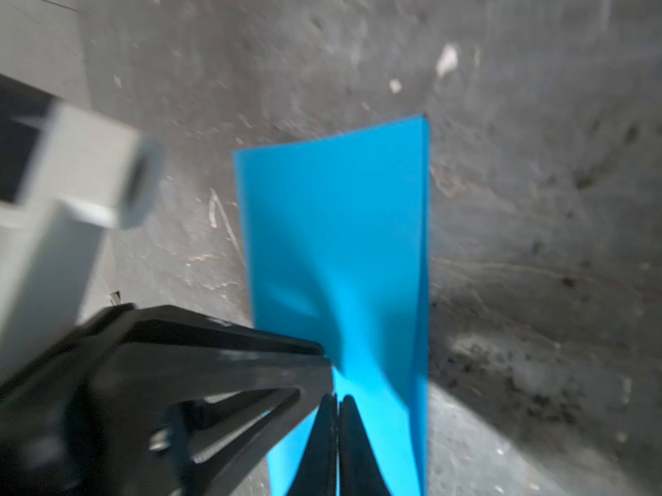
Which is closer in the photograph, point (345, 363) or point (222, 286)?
point (345, 363)

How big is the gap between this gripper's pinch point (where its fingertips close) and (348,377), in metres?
0.032

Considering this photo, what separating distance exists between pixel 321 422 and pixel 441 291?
0.169 feet

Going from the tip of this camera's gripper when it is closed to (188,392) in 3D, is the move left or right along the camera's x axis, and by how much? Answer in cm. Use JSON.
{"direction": "left", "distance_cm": 4.7}

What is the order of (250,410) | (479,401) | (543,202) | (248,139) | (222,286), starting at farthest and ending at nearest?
1. (222,286)
2. (248,139)
3. (250,410)
4. (479,401)
5. (543,202)

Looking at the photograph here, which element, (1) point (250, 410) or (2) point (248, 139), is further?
(2) point (248, 139)

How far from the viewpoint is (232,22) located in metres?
0.137

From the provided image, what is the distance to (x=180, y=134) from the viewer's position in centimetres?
20.3

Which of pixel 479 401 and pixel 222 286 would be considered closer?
pixel 479 401

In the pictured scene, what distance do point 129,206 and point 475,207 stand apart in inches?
4.20

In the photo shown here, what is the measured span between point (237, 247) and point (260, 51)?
0.100 meters

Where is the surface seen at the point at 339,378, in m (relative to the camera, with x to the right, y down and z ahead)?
(0.004, 0.057, 0.129)

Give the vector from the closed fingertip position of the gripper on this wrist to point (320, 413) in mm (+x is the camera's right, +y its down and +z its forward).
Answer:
(-4, -5, -12)

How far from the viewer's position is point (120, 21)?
24.2cm

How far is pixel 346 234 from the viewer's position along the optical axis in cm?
11.0

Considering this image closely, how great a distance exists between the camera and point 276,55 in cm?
12.1

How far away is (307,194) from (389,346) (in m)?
0.067

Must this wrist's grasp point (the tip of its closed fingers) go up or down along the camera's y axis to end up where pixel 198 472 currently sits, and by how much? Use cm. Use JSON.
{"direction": "down", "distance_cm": 2.7}

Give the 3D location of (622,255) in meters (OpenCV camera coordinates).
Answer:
(0.064, 0.002, 0.059)

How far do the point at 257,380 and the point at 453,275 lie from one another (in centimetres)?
7.7

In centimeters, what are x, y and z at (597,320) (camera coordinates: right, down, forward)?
(6.3, 1.6, 6.4)

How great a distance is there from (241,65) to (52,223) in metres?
0.103

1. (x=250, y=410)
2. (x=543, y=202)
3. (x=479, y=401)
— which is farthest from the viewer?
(x=250, y=410)

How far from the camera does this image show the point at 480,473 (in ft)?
0.300

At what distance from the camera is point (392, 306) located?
0.102 meters

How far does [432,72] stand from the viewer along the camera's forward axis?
0.079 metres

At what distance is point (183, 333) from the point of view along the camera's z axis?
11.8 centimetres
